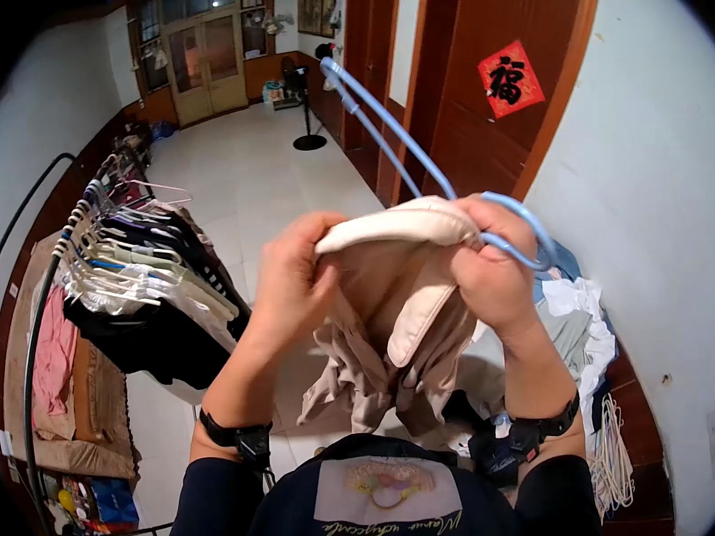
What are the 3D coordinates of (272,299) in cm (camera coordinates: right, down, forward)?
(-6.5, 2.3, 20.3)

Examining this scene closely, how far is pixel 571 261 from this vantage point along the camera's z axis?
2.330 feet

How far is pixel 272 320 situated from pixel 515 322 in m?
0.184

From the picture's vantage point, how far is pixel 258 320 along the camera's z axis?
212 mm

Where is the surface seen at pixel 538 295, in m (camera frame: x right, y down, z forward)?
(0.543, 0.077, 0.693)

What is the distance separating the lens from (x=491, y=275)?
0.563 feet

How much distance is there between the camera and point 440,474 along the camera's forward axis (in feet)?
0.750

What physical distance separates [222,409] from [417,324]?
21.8 cm

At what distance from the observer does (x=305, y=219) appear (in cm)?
21.3

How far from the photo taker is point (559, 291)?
0.682 meters

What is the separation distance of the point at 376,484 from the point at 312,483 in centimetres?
6.7

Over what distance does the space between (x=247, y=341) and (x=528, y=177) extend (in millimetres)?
1066

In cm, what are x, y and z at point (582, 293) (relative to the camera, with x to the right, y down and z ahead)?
(71.0, 6.9, 65.4)

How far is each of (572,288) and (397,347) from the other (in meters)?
0.783

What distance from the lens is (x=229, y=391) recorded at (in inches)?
9.06

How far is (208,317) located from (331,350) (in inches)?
13.23

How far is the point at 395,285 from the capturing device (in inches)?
11.70

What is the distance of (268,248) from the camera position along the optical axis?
0.213 metres
